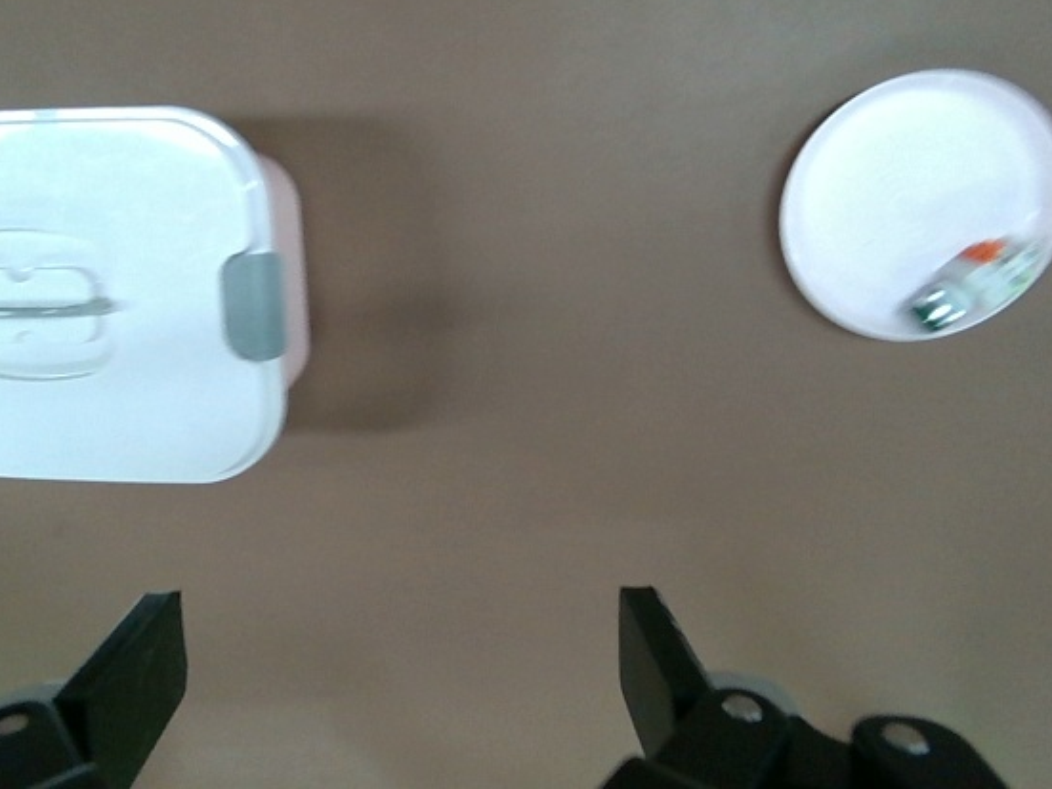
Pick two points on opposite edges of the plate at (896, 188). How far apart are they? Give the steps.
Physical span ≈ 18.9 cm
Edge pixels: (918, 71), (918, 341)
Span in the image = 341 - 71 = 270 px
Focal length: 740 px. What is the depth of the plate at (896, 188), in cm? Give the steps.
Distance from the camera = focal length × physical span / span in the image = 740 × 18.9 / 270 = 51.8 cm
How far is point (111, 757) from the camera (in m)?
0.116
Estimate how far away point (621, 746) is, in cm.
65.4
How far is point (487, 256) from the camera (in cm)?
57.8
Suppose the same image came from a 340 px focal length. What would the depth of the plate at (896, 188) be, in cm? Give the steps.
Distance from the camera = focal length × physical span / span in the image = 340 × 18.9 / 270 = 23.8 cm
